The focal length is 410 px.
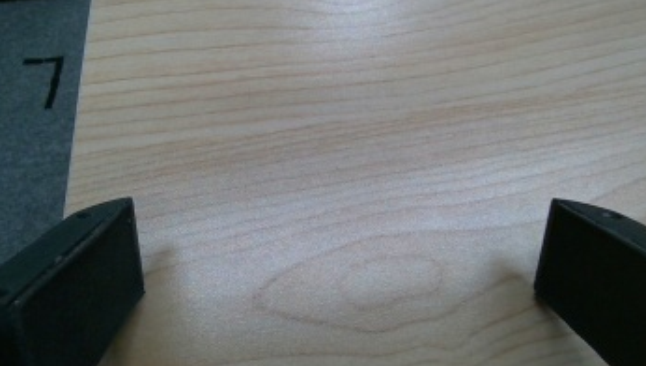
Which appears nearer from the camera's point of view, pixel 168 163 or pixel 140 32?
pixel 168 163

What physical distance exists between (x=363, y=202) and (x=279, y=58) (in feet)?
0.177

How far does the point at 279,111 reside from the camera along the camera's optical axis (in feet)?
0.383

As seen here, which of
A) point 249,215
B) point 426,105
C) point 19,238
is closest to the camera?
point 249,215

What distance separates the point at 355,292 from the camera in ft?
0.307

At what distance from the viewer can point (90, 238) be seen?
0.065m

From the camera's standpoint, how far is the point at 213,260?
9.5 centimetres

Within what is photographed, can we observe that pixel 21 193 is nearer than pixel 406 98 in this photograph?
No

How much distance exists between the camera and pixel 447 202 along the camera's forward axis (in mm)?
107

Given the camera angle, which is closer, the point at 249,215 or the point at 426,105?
the point at 249,215

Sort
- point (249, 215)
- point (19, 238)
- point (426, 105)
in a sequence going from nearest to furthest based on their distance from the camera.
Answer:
1. point (249, 215)
2. point (426, 105)
3. point (19, 238)

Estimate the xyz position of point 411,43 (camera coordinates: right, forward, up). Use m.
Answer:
(0.029, 0.134, 0.045)

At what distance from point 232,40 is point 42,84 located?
3.021ft

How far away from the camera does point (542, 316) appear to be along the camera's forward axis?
0.094m

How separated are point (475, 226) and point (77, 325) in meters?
0.089

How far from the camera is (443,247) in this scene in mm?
101

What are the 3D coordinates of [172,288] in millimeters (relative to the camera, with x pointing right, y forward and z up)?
(-35, 91, -24)

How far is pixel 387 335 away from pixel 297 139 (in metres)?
0.055

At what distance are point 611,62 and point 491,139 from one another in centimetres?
5.7

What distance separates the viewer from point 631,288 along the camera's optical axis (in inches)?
2.64

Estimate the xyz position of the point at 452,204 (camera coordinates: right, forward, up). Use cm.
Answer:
(3.4, 10.7, -0.6)

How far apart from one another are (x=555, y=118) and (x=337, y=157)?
6.8cm

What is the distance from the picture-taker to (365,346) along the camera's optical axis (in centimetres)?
8.8
